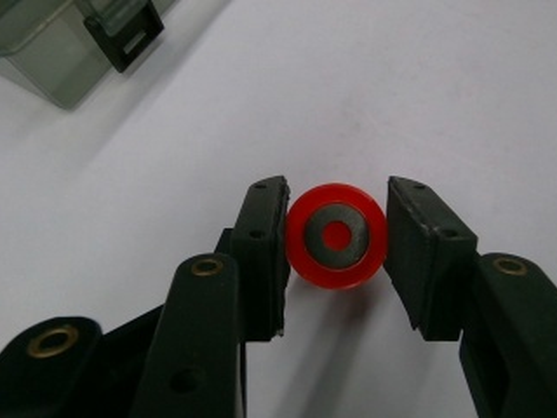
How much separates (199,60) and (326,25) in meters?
0.06

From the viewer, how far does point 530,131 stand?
13.3cm

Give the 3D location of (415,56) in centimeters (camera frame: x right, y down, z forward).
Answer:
(5.6, -6.3, 15.1)

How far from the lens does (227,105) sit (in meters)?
0.15

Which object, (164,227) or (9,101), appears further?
(9,101)

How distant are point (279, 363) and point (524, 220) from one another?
94 mm

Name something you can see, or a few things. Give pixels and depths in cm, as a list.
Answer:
- small round red plastic wheel [336,235]: 9.3 cm

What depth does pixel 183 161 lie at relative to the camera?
14.3cm

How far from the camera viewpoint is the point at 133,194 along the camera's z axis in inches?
5.51

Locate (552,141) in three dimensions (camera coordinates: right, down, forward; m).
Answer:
(0.101, -0.025, 0.131)

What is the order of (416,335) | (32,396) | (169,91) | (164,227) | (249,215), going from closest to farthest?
1. (32,396)
2. (249,215)
3. (416,335)
4. (164,227)
5. (169,91)

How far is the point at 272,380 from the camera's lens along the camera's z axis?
11.2 centimetres

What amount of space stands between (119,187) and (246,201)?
0.07 metres

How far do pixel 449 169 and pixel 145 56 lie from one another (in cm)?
13.1

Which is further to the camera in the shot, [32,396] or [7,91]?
[7,91]

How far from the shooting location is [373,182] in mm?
132

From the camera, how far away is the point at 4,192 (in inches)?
5.73

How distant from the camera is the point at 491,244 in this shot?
0.12 m
